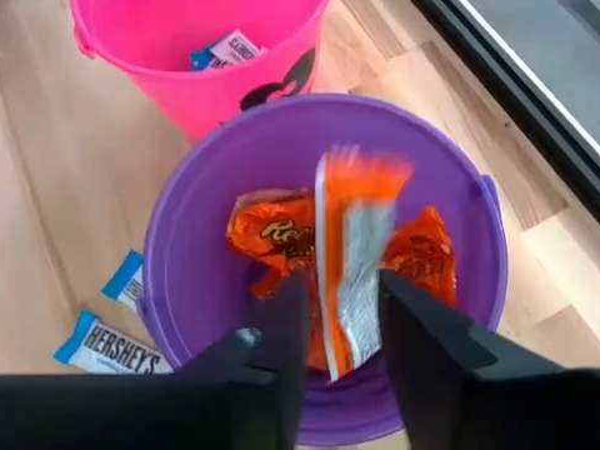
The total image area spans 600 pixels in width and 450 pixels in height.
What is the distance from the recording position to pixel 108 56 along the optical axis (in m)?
0.204

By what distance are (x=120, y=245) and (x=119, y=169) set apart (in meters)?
0.062

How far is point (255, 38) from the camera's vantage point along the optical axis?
33.4 centimetres

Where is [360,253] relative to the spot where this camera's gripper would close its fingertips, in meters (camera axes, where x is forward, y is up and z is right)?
(0.021, 0.009, 0.006)

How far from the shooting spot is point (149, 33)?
0.288m

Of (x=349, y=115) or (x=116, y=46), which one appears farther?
(x=116, y=46)

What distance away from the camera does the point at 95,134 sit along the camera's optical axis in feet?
1.080

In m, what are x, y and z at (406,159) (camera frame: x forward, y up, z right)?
(0.199, 0.032, 0.053)

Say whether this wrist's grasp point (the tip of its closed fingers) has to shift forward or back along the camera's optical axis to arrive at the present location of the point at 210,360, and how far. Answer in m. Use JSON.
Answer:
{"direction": "back", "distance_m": 0.047}

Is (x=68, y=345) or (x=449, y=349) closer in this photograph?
(x=449, y=349)

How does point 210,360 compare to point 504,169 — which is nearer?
point 210,360

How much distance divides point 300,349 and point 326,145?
15.2cm

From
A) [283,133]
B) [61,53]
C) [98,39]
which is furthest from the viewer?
[61,53]

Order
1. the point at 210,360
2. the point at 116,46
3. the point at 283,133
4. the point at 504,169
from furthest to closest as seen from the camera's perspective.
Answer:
the point at 504,169 → the point at 116,46 → the point at 283,133 → the point at 210,360

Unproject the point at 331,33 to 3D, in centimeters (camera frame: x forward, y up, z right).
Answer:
(34.6, 16.4, 2.8)

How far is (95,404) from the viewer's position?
0.113ft

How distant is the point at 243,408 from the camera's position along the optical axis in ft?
0.117

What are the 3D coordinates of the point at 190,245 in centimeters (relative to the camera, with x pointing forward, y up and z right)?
(19.7, -1.0, -5.2)

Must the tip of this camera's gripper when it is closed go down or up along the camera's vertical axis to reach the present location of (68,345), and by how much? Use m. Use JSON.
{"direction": "down", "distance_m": 0.061}

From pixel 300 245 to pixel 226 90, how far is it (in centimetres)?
9.5

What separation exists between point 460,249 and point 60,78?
0.352 m

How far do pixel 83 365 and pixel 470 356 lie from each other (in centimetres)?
26.9

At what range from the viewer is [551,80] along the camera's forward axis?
1.287 meters

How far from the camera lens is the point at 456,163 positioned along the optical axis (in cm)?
17.6

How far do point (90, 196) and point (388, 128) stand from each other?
0.233 meters

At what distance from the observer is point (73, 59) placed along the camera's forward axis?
1.174ft

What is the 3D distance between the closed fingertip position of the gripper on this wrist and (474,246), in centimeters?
9.4
